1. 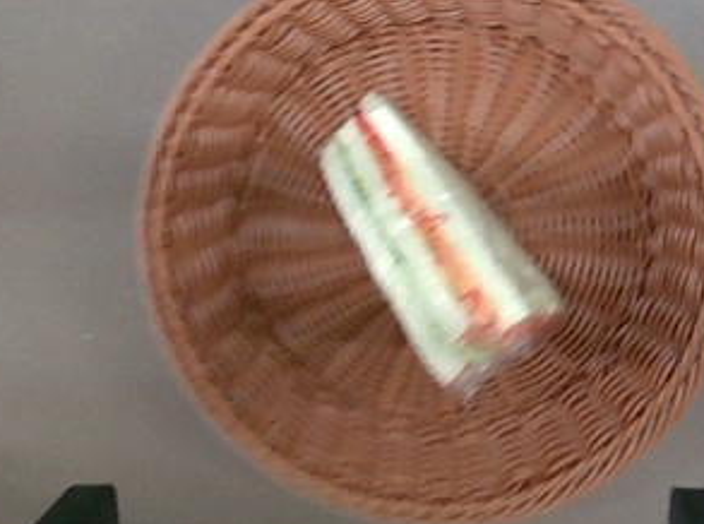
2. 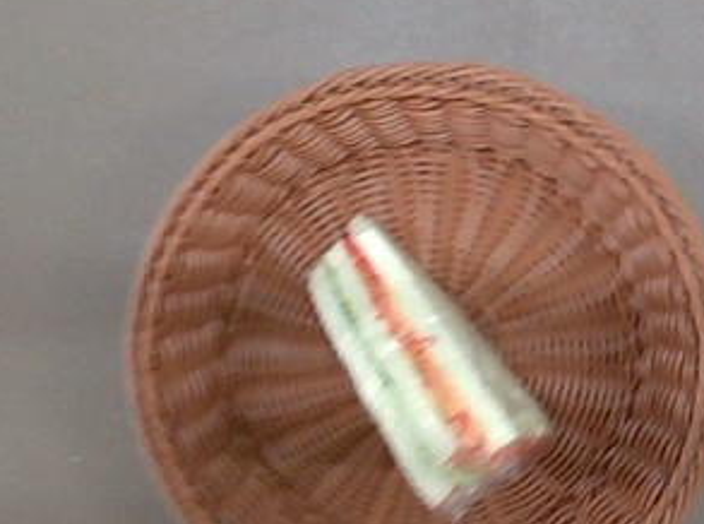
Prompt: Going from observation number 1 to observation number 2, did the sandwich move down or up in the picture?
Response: down

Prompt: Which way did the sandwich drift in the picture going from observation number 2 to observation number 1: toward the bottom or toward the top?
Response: toward the top

